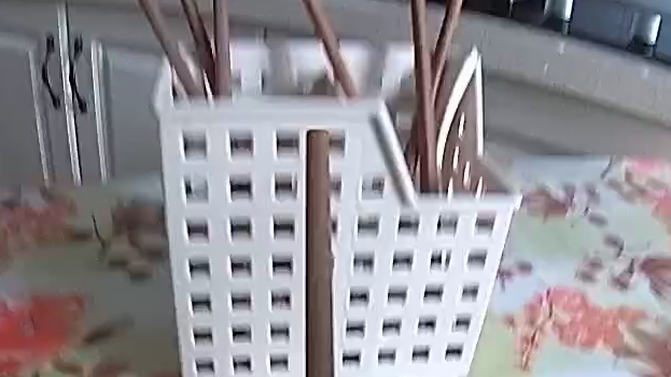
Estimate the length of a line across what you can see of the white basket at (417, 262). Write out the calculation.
Actual size ≈ 14.4 cm
Edges: (166, 222), (518, 197)
Size in the image = √((518 − 166)² + (222 − 197)²) = 353 px
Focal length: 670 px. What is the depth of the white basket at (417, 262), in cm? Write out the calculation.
Distance = focal length × actual size ÷ size in the image = 670 × 14.4 ÷ 353 = 27.3 cm
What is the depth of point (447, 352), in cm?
31.7
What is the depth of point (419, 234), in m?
0.273
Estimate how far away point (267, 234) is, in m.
0.262
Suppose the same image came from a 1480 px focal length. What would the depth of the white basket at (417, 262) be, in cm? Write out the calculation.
Distance = focal length × actual size ÷ size in the image = 1480 × 14.4 ÷ 353 = 60.4 cm
